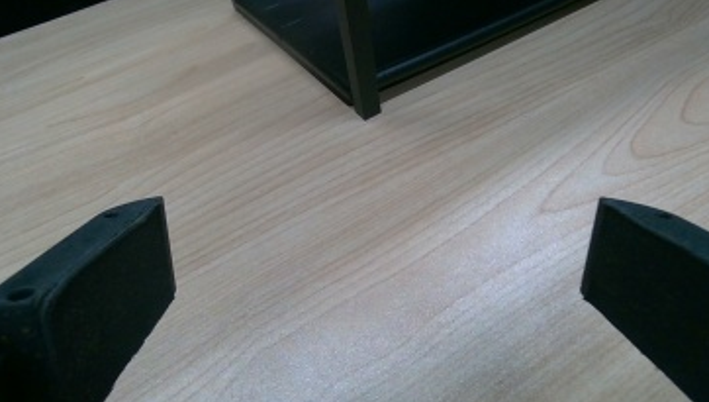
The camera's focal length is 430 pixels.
Query: Which of pixel <451, 271> and pixel <400, 173> is at the greater distance from the camera?
Result: In this photo, of pixel <451, 271> and pixel <400, 173>, the more distant one is pixel <400, 173>.
Query: Next: depth of pixel <85, 208> minus depth of pixel <373, 397>. In meters, please.
Result: Relative to the camera, pixel <85, 208> is deeper than pixel <373, 397> by 0.06 metres.
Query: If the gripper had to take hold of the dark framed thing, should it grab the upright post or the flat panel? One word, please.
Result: Post
Query: How far back from the lens is the rack at pixel <355, 36>, in meters?
Result: From the viewpoint of this photo, the rack at pixel <355, 36> is 0.15 metres away.
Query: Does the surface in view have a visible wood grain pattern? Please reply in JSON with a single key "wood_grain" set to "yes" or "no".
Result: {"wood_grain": "yes"}
Query: Looking at this photo, would you say pixel <398, 330> is nearer to the camera than pixel <286, 250>? (Y/N)
Result: Y.
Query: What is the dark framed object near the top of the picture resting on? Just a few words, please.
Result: a light wooden surface
